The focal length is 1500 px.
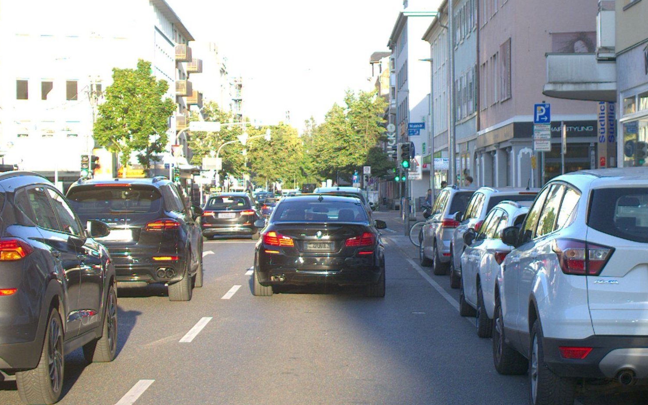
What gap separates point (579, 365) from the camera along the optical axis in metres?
9.21

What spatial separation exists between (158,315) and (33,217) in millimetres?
8415

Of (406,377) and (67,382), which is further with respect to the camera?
(406,377)

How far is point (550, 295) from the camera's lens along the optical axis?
956 cm

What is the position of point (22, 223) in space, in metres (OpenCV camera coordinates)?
(-2.02, 0.14, 10.08)

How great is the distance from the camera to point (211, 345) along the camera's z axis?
15087 millimetres

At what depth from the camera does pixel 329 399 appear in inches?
437

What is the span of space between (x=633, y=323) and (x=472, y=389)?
2938mm

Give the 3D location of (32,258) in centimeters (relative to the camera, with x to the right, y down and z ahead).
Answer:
(-193, 37, 992)

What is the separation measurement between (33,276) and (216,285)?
1405 cm

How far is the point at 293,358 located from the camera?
1384cm

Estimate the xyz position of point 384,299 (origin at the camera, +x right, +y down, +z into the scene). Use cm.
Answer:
(86, 136, 2119)

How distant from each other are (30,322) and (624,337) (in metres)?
3.81

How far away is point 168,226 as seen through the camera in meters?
19.6

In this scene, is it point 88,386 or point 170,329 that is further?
point 170,329

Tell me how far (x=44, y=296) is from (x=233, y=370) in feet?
11.0

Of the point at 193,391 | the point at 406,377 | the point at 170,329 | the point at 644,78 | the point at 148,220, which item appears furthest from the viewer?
the point at 644,78

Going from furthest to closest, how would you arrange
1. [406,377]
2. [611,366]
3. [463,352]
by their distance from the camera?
[463,352] → [406,377] → [611,366]

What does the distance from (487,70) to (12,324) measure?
58115mm

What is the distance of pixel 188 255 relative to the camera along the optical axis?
19.7m

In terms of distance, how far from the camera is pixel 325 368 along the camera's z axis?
42.8 ft

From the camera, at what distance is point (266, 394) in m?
11.4
